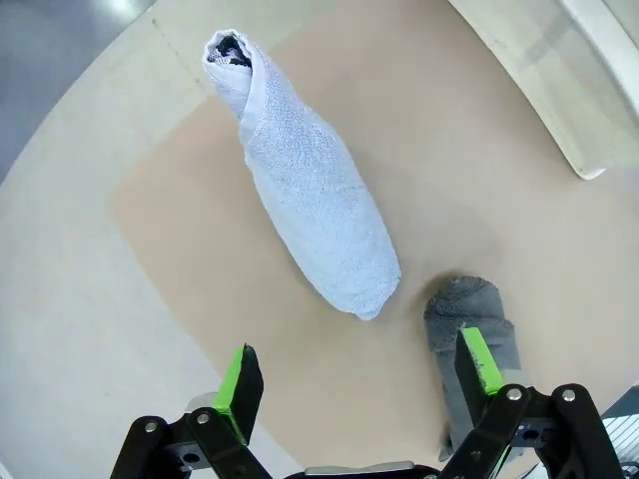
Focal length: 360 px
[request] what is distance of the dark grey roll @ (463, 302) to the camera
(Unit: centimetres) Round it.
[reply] around 29 centimetres
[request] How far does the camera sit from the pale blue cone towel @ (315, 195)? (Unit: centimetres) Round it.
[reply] around 22 centimetres
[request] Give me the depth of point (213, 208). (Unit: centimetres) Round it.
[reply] around 36 centimetres
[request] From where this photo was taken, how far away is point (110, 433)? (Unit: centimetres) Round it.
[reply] around 147 centimetres
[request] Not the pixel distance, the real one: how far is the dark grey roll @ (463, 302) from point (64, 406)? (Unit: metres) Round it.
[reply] around 2.12 metres
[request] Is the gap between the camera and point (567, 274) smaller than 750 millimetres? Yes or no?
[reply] yes
